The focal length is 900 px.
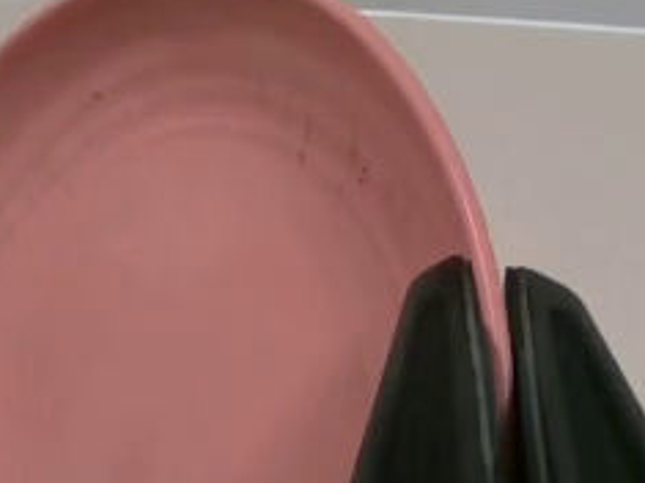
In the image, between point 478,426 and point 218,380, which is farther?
point 218,380

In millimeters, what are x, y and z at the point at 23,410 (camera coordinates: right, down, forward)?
(-60, 35, 188)

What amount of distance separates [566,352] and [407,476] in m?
0.027

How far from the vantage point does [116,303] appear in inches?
7.08

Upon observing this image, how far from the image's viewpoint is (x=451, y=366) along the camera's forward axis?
0.098 meters

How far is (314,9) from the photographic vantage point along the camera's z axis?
5.80 inches

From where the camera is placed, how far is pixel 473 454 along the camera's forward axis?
0.287ft

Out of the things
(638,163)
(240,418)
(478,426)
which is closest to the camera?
(478,426)

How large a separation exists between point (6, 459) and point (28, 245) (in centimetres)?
4.4

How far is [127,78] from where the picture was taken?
0.182 meters

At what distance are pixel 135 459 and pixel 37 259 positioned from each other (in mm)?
50

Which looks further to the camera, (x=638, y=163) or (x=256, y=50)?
(x=638, y=163)

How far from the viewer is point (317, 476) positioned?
0.469ft

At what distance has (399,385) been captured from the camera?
9.6 cm

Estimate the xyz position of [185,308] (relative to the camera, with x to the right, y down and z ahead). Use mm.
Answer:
(-25, 13, 170)

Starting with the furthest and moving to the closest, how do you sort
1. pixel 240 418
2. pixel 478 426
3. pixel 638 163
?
pixel 638 163 → pixel 240 418 → pixel 478 426

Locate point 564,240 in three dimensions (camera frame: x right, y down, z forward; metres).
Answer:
(0.147, -0.001, 0.531)

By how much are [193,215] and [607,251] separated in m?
0.402

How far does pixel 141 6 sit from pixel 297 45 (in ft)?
0.115

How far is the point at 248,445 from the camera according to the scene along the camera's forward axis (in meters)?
0.154

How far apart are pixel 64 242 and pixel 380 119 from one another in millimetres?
80

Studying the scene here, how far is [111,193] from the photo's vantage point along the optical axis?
18.5 centimetres
